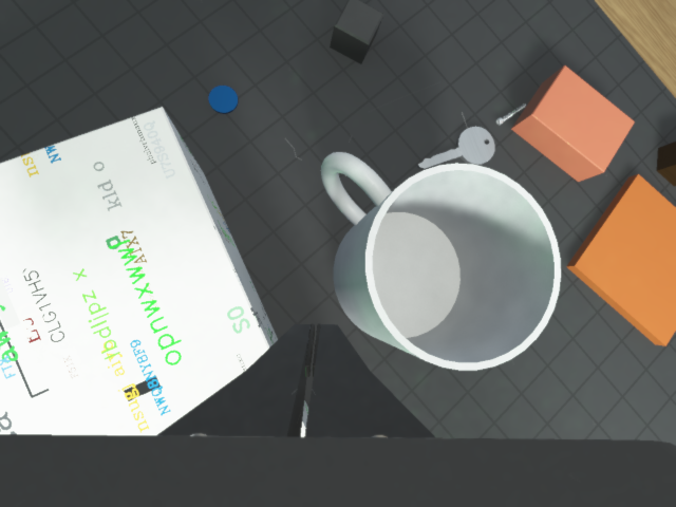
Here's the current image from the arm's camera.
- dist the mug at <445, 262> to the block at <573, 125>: 128 mm
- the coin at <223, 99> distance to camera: 263 mm
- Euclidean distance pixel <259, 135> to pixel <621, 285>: 273 mm
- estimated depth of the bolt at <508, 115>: 291 mm
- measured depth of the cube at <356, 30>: 257 mm
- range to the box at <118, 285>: 155 mm
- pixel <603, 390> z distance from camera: 285 mm
